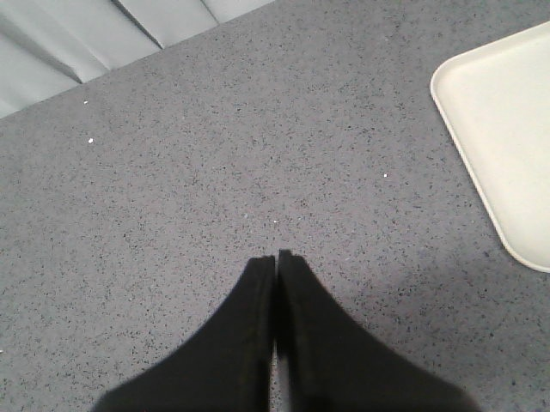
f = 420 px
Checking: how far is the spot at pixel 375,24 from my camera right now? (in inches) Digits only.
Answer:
19.1
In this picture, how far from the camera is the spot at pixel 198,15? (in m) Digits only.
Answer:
0.568
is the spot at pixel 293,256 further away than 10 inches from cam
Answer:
no
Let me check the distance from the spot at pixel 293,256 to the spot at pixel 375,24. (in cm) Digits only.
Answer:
43.2
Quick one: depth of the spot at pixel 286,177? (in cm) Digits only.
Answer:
43.6
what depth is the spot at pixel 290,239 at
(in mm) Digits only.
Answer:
403
